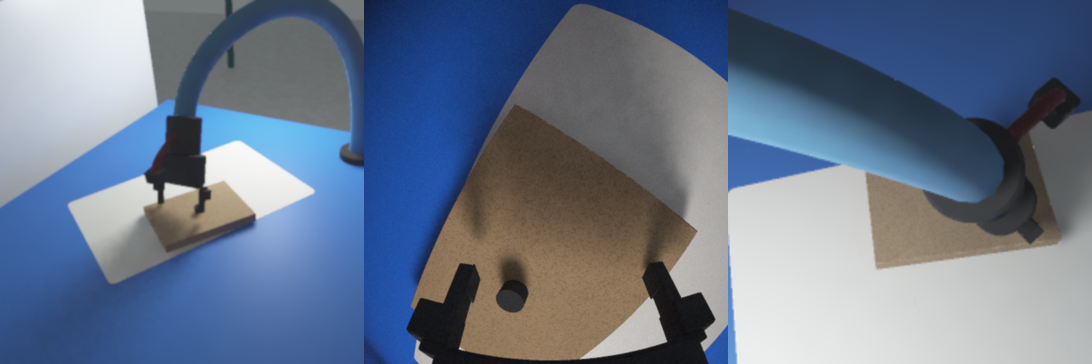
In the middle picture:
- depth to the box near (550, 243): 11.1 cm
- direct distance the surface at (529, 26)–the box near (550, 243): 17.1 cm
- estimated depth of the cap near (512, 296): 10.1 cm
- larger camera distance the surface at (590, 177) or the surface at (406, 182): the surface at (406, 182)
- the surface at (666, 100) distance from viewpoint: 11.8 cm
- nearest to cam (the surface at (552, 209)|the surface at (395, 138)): the surface at (552, 209)
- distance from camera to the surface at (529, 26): 13.1 cm
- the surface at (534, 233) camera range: 11.2 cm
